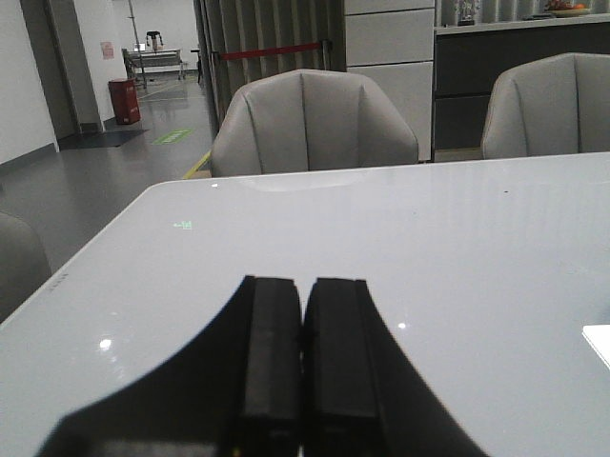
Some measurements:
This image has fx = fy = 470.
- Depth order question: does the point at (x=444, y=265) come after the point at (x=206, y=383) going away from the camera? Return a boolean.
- true
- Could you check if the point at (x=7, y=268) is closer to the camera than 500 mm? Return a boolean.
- false
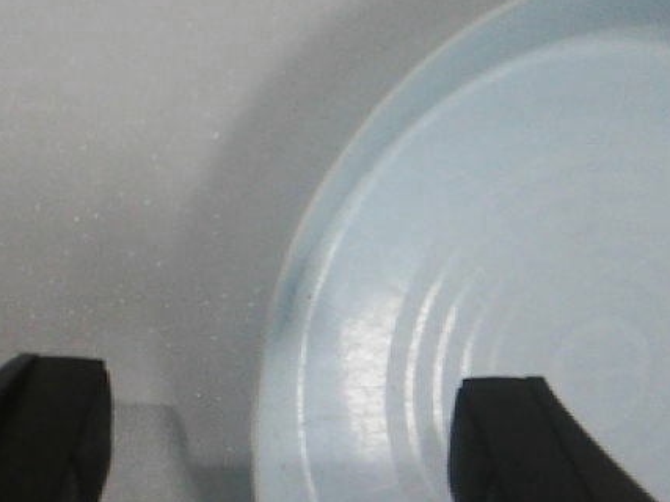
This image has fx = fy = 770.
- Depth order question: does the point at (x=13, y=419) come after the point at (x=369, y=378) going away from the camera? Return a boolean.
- false
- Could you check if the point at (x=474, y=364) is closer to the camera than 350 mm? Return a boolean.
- true
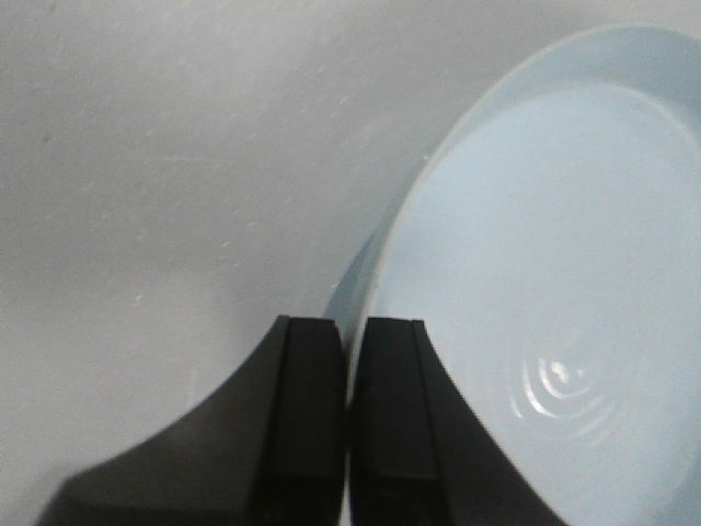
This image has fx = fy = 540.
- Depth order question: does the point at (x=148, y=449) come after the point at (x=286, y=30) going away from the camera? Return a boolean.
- false
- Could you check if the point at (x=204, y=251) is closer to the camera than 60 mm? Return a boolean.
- false
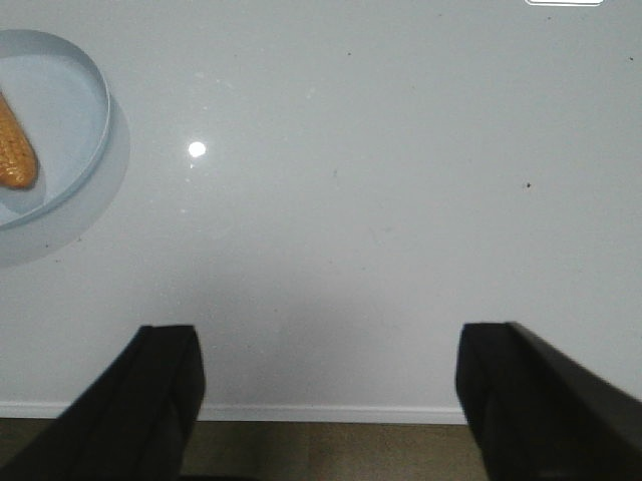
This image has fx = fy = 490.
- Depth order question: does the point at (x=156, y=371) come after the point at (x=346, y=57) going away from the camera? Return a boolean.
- false
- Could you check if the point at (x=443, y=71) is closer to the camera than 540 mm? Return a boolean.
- true
